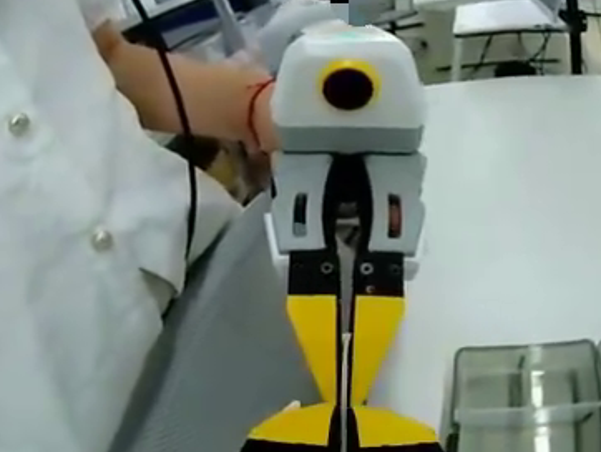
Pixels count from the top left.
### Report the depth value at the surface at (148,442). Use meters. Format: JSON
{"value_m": 0.190}

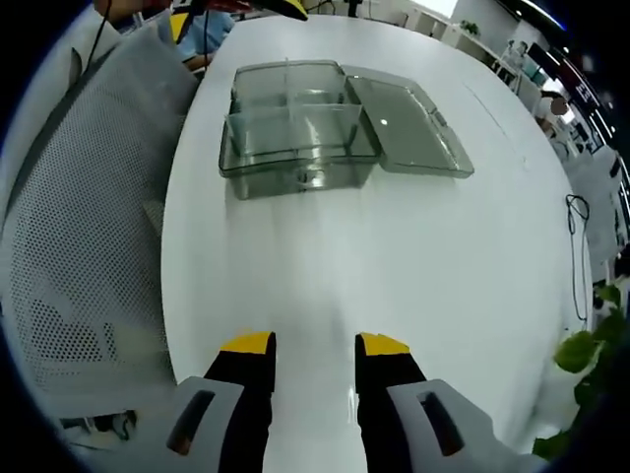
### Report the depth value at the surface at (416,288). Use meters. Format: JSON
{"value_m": 0.156}

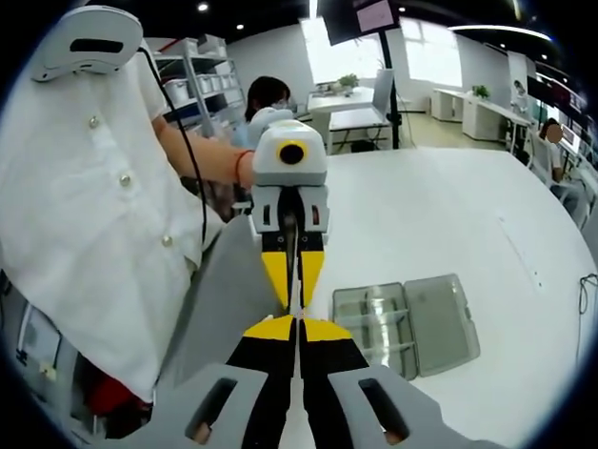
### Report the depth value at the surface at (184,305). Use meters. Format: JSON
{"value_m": 0.225}

